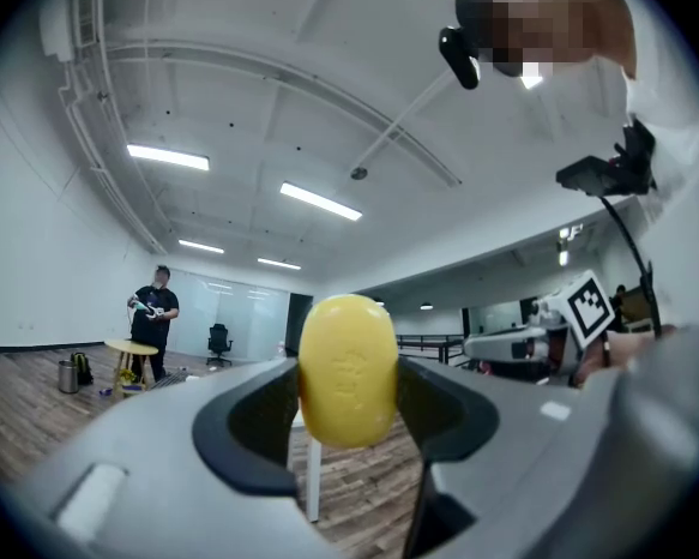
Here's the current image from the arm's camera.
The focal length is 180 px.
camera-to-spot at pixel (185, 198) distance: 3.09 m.
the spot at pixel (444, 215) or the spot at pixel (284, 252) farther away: The spot at pixel (284, 252).
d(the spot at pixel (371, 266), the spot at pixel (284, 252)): 3.25 m.
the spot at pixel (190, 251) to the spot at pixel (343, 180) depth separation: 1.70 m.
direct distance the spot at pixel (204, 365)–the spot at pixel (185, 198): 3.96 m.
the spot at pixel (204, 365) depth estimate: 3.28 m.
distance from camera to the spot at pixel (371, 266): 4.18 m.
